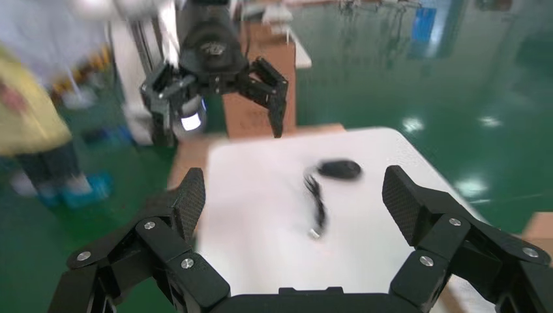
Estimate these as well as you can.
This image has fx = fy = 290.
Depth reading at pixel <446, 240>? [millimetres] Roughly 89 millimetres
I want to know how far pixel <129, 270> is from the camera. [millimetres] Roughly 94 millimetres
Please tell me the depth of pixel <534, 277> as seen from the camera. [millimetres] Roughly 78 millimetres
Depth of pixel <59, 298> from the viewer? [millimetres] Roughly 73 millimetres
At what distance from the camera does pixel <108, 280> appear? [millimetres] Roughly 89 millimetres
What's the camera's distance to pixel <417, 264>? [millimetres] Roughly 79 millimetres
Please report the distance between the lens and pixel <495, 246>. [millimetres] Roughly 91 millimetres
